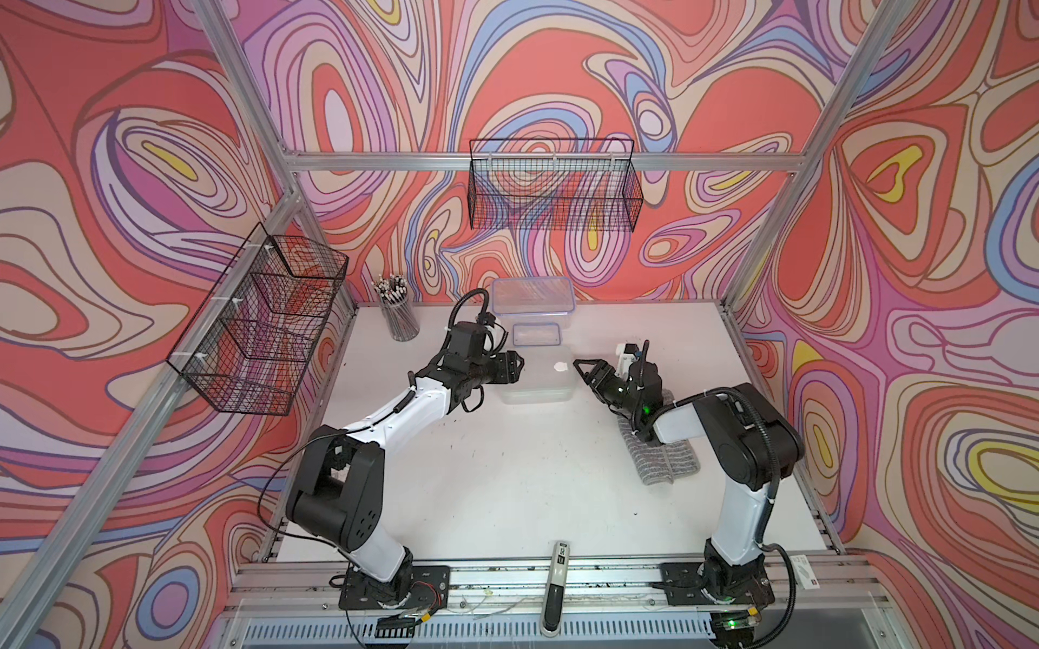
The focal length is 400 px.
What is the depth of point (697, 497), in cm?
87.3
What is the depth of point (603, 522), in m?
0.82
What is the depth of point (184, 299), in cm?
65.4
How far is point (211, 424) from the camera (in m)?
0.72
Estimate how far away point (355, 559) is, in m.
0.55
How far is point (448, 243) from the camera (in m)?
1.10
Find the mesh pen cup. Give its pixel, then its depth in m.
(403, 324), 1.093 m
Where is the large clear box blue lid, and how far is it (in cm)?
(513, 299), 124.9 cm
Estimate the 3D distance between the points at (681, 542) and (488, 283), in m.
0.81
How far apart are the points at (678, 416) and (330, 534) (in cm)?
54.1
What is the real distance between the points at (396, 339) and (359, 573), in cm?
62.6
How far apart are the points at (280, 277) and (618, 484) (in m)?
0.81
